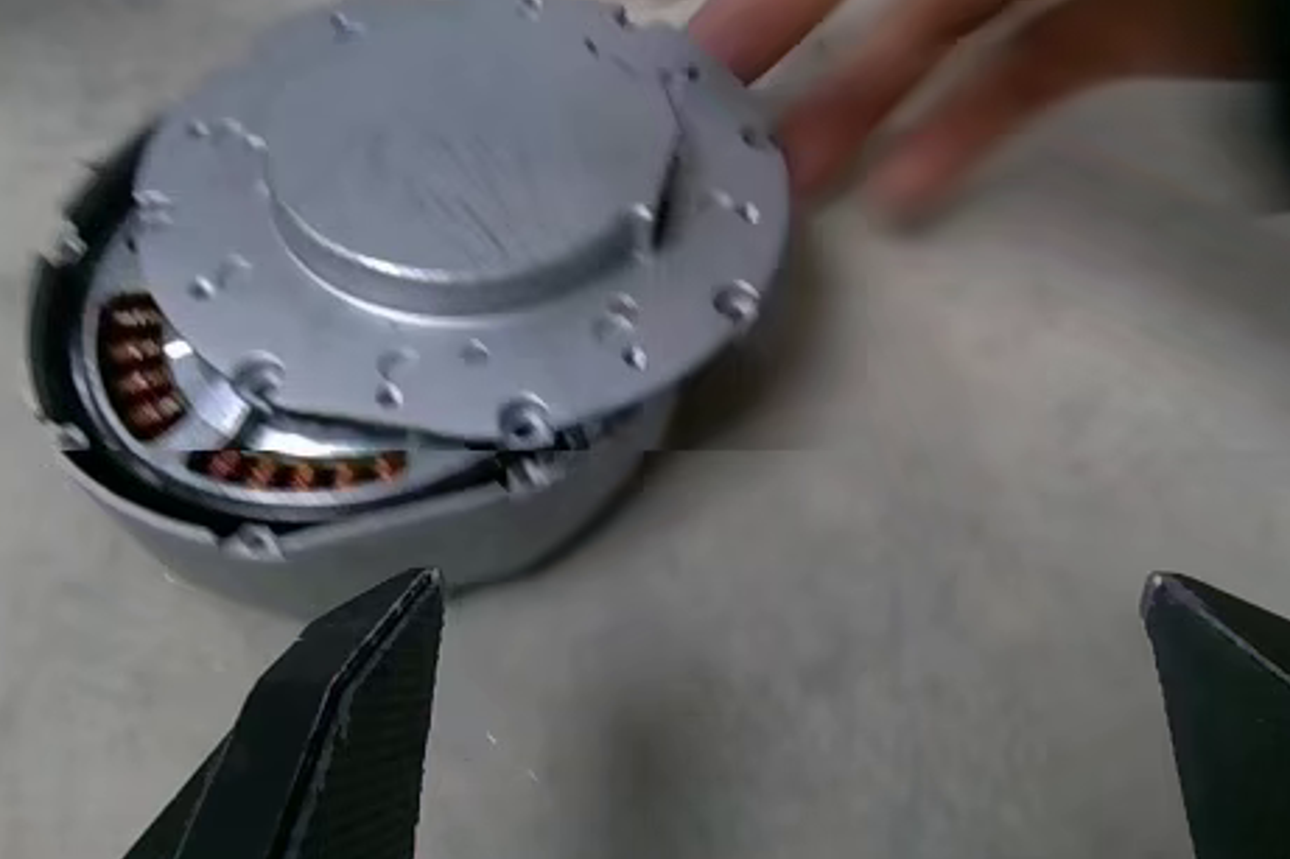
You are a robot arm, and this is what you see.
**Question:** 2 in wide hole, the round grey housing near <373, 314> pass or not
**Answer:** No.

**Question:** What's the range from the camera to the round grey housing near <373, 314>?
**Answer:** I'd say 5.5 in.

